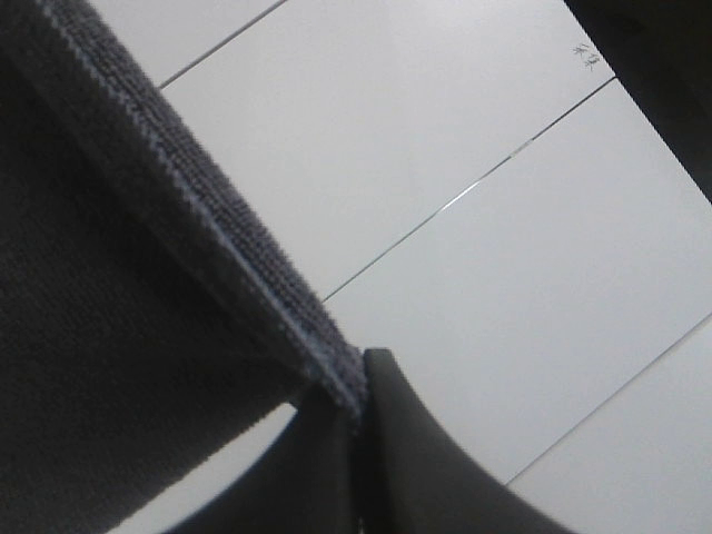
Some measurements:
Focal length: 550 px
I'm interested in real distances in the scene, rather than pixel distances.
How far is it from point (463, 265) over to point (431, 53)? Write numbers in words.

twenty-two centimetres

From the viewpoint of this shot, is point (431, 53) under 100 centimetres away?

yes

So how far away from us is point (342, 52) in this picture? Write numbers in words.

fifty-five centimetres

